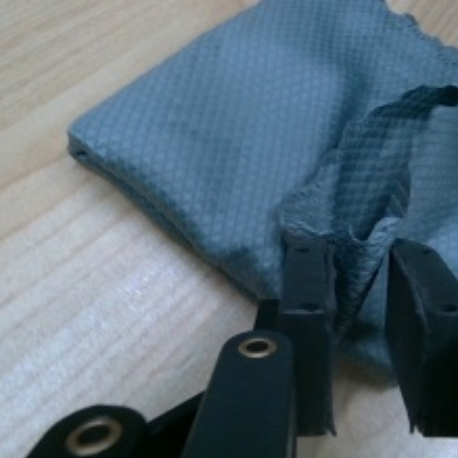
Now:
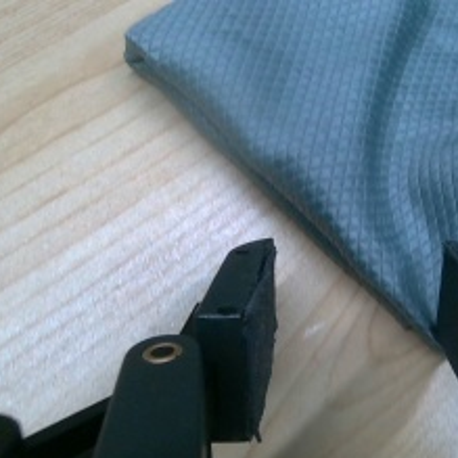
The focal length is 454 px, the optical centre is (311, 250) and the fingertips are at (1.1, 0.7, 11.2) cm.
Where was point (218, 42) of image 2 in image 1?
[166, 136]
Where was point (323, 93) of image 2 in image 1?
[272, 178]
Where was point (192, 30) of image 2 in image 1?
[138, 123]
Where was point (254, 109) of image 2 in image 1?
[207, 204]
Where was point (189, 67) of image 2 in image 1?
[138, 164]
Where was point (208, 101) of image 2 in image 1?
[159, 196]
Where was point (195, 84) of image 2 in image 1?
[145, 180]
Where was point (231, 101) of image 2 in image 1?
[183, 196]
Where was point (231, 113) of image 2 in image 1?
[184, 209]
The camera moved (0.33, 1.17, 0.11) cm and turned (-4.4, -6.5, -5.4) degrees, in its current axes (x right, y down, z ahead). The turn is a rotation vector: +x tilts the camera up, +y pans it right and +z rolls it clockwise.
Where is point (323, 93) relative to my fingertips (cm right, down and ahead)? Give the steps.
Same point in image 1: (272, 178)
Lens distortion: small
Corrected for the turn = (272, 178) rotated by (4.4, 6.5, 5.4) degrees = (332, 141)
Shift in y = 141 - 93 = 48 px
Pixels from centre = 141 - 250 = -109 px
Depth = (focal length * move down - pixels from centre * move ahead) / shift = (454 * 1.17 - (-109) * 0.11) / 48 = (531.18 - (-11.99)) / 48 = 543.17 / 48 = 11.3 cm
Right of the camera = (x - centre x) * depth / focal length = (323 - 311) * 11.3 / 454 = 0.3 cm
Down from the camera = (y - centre y) * depth / focal length = (93 - 250) * 11.3 / 454 = -3.9 cm
Offset = (right, down, depth) - fingertips = (0.3, -3.9, 11.3) - (1.1, 0.7, 11.2) = (-0.8, -4.6, 0.1) cm
Between the fingers? no
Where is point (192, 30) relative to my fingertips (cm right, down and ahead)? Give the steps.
Same point in image 1: (138, 123)
Lens distortion: small
Corrected for the turn = (138, 123) rotated by (4.4, 6.5, 5.4) degrees = (205, 76)
Shift in y = 76 - 30 = 46 px
Pixels from centre = 76 - 250 = -174 px
Depth = (focal length * move down - pixels from centre * move ahead) / shift = (454 * 1.17 - (-174) * 0.11) / 46 = (531.18 - (-19.14)) / 46 = 550.32 / 46 = 12.0 cm
Right of the camera = (x - centre x) * depth / focal length = (192 - 311) * 12.0 / 454 = -3.1 cm
Down from the camera = (y - centre y) * depth / focal length = (30 - 250) * 12.0 / 454 = -5.8 cm
Offset = (right, down, depth) - fingertips = (-3.1, -5.8, 12.0) - (1.1, 0.7, 11.2) = (-4.2, -6.5, 0.8) cm
Between the fingers? no
